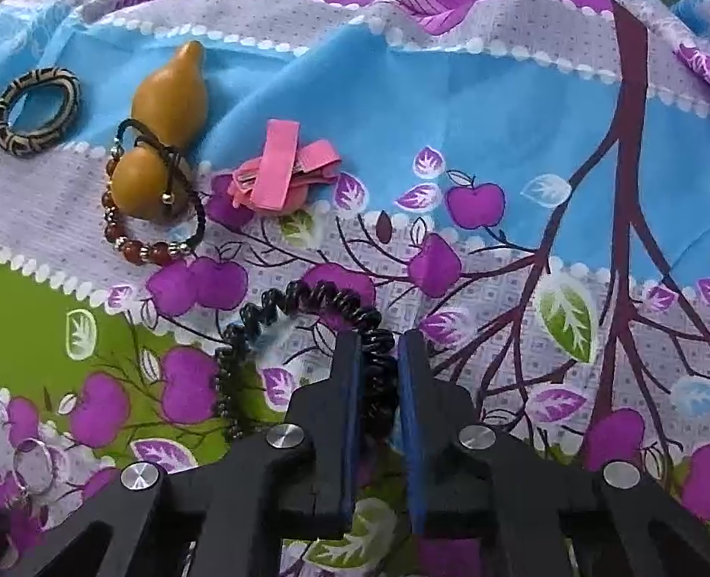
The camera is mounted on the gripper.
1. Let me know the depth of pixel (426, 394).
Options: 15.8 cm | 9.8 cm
9.8 cm
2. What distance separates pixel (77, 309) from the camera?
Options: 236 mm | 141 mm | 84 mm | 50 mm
141 mm
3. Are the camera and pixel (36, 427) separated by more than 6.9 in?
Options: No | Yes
No
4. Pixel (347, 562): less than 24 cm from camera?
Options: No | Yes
Yes
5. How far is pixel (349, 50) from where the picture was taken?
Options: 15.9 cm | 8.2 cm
15.9 cm
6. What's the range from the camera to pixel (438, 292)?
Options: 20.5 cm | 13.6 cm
13.6 cm
